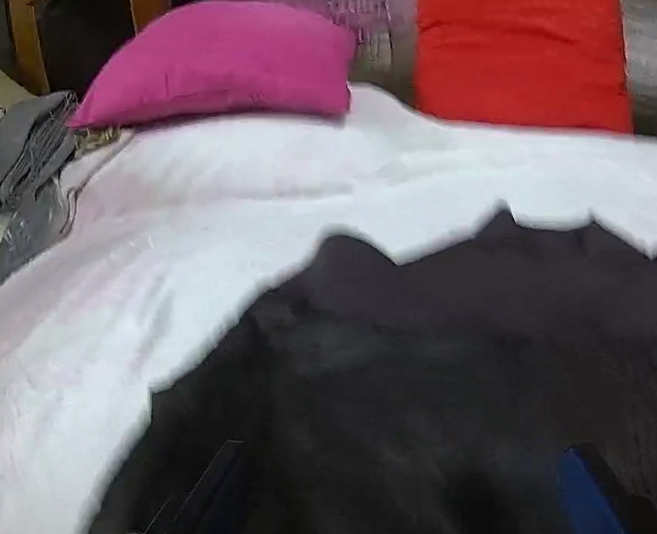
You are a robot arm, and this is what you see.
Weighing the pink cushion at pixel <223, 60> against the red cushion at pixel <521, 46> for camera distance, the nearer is the pink cushion.
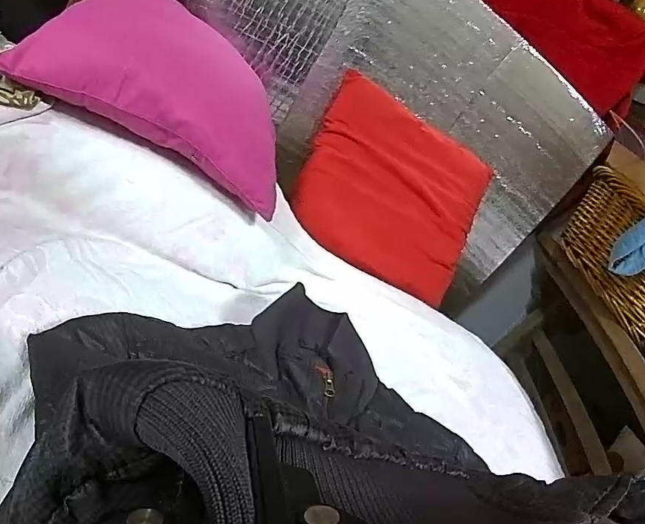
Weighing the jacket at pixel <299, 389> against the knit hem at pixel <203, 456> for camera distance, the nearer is the knit hem.
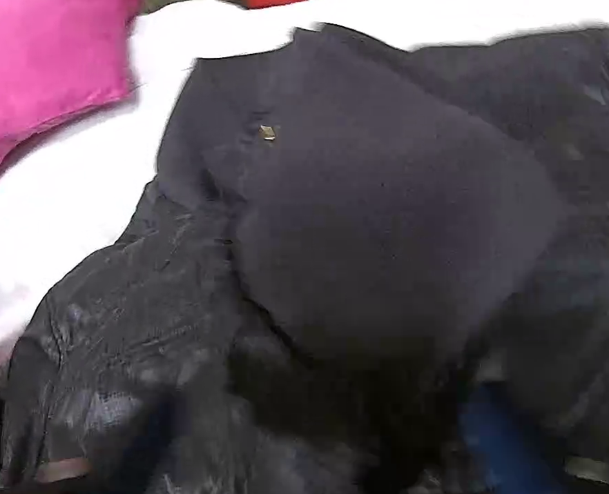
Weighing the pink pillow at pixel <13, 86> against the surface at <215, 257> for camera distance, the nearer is the surface at <215, 257>.
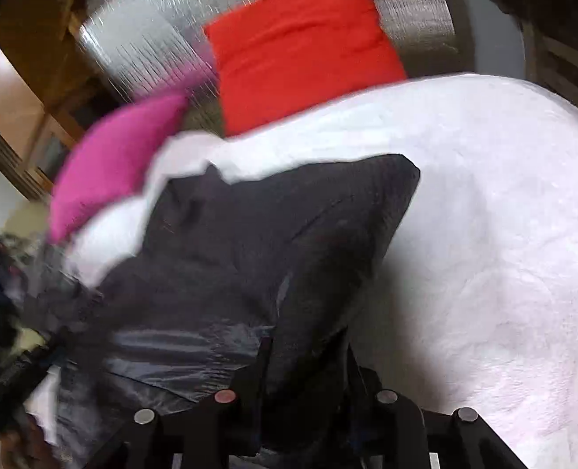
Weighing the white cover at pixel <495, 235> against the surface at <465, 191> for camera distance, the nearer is the white cover at pixel <495, 235>.
